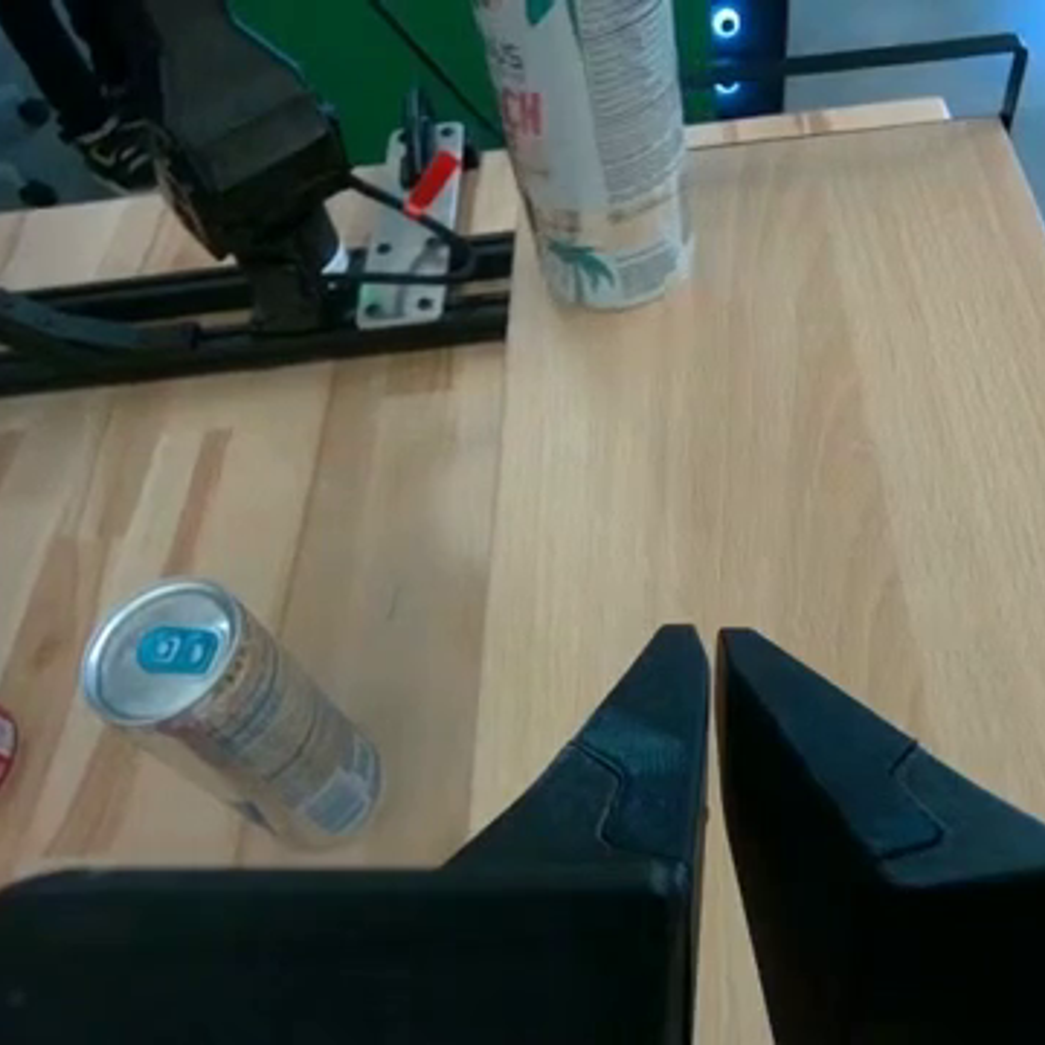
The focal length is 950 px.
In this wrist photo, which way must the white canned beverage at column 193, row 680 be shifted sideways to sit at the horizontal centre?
Right
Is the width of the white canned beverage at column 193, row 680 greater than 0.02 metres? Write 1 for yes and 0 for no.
1
